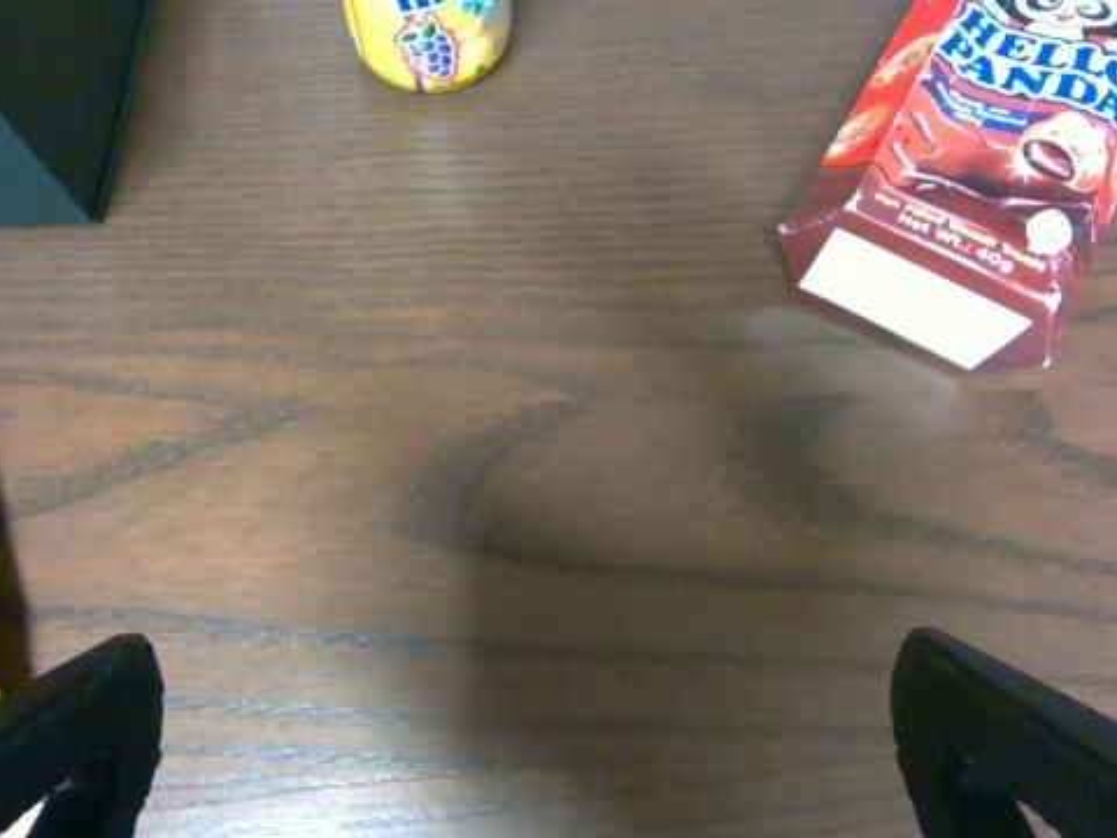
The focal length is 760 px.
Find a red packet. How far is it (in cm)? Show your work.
Location: (948, 222)
Edges: (864, 93), (1116, 202)
Span in pixels = √((1116 - 864)² + (202 - 93)²) = 275 px
Actual span ≈ 7.3 cm
Depth = focal length × actual span / span in pixels = 760 × 7.3 / 275 = 20.2 cm
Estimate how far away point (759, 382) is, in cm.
22.2
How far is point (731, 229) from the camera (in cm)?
24.2
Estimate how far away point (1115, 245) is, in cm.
23.8
